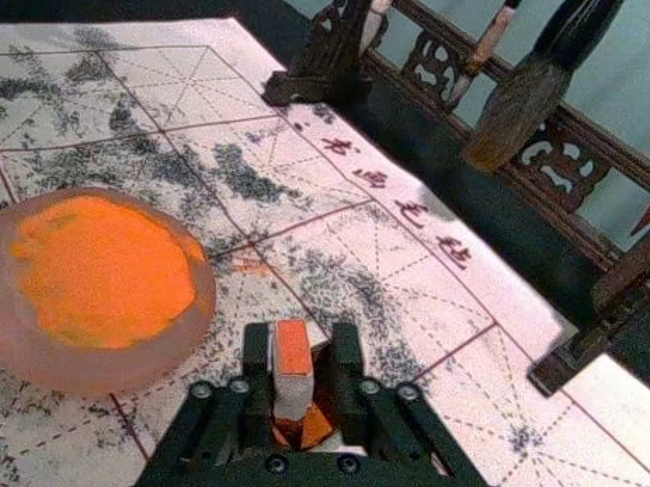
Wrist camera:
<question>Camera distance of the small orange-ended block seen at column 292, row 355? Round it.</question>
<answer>15cm</answer>
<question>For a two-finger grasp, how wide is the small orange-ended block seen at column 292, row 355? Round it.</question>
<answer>1cm</answer>
